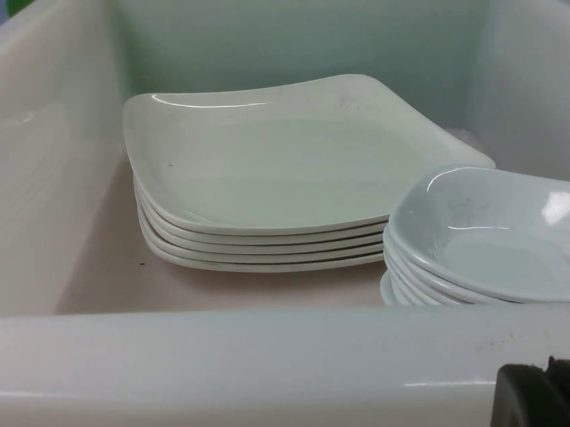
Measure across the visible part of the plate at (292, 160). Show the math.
Real span ≈ 23.9 cm
Opposite edges: (134, 172), (462, 141)
Apparent span = √((462 - 134)² + (172 - 141)²) = 329 px
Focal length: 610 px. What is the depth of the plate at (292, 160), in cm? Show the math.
Depth = focal length × real span / apparent span = 610 × 23.9 / 329 = 44.3 cm
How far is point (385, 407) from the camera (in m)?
0.129
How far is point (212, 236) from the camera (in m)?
0.353
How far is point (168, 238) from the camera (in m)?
0.360
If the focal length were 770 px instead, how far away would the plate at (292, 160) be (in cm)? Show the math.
Depth = focal length × real span / apparent span = 770 × 23.9 / 329 = 55.9 cm
